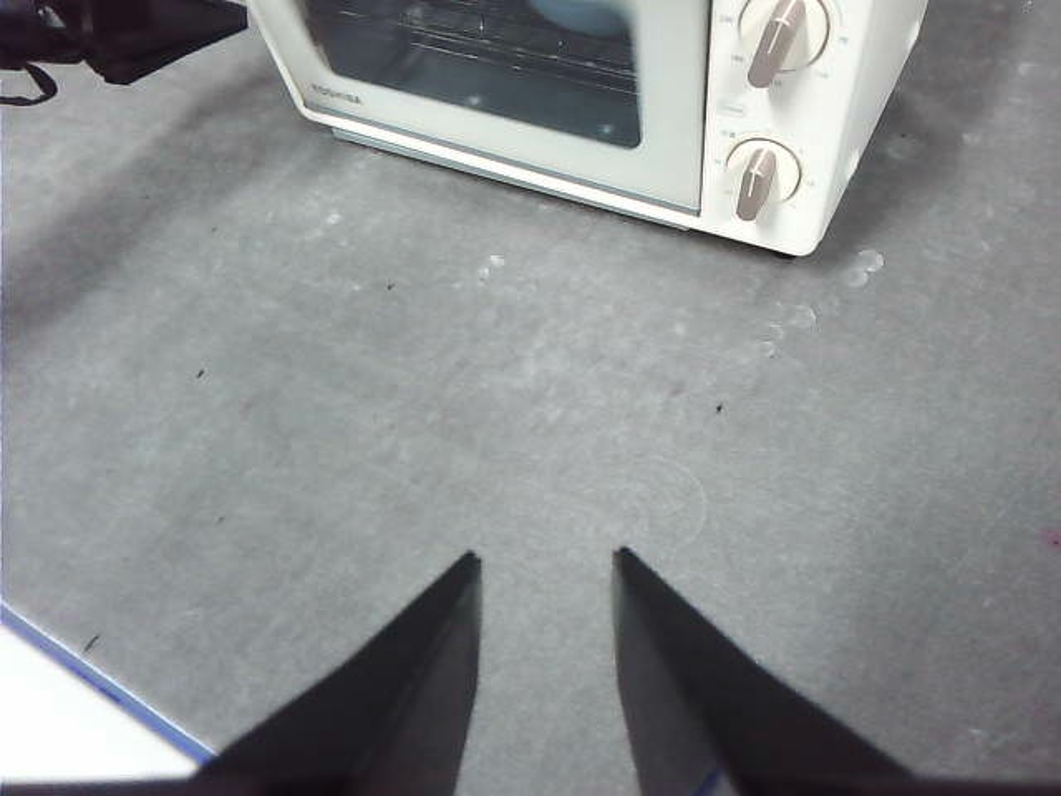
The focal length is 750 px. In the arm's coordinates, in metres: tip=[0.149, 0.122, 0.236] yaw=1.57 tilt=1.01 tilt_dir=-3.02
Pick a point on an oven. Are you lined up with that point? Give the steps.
Oven: pixel (663, 100)
Spot straight below the gripper: (644, 791)
Error right in the image ~ 0.038 m
Error up in the image ~ 0.286 m
Image right, in the arm's axes = (cos(yaw), sin(yaw)) = (cos(1.57), sin(1.57)) = (0.001, 1.000)
Image up, in the arm's axes = (-sin(yaw), cos(yaw)) = (-1.000, 0.001)
Move = error right * image right + error up * image up = 0.038 * (0.001, 1.000) + 0.286 * (-1.000, 0.001) = (-0.286, 0.038) m
Target = tip + move = (0.149, 0.122) + (-0.286, 0.038) = (-0.137, 0.160) m
Length of the move = sqrt((-0.286)**2 + 0.038**2) = 0.289 m
Lined up (within 0.02 m)? 0.289 >= 0.02, so no
